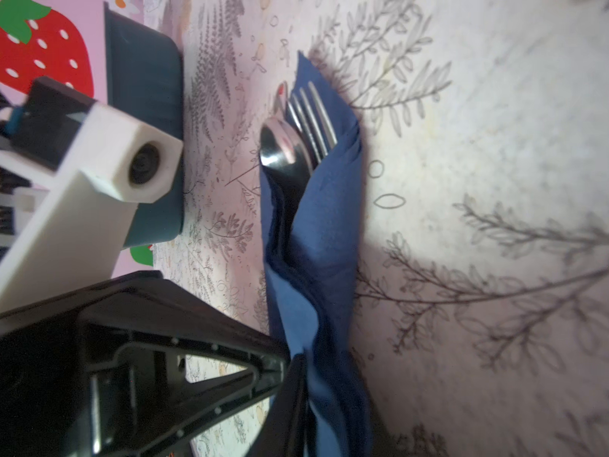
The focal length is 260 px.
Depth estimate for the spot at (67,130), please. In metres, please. 0.105 m.
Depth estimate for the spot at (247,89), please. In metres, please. 0.159 m.
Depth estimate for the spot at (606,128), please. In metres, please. 0.041 m.
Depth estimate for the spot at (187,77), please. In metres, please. 0.280 m.
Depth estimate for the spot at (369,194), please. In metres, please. 0.085 m.
